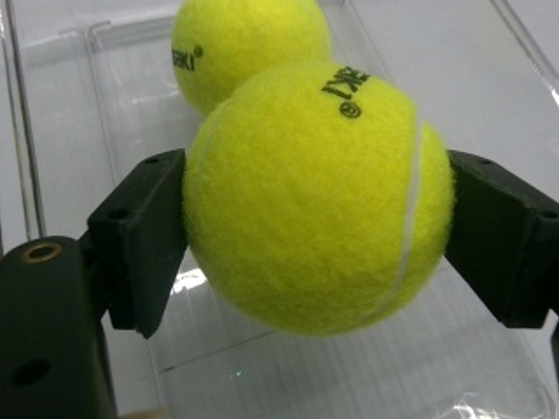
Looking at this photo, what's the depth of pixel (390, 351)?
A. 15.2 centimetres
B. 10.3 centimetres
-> A.
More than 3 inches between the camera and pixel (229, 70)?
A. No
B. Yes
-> B.
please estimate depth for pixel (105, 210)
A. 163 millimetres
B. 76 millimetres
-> B.
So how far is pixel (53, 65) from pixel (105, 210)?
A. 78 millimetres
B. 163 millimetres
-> B.
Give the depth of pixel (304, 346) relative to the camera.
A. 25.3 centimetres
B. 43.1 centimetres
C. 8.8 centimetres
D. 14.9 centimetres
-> D.
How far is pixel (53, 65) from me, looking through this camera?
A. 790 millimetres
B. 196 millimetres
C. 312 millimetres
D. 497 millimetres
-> B.
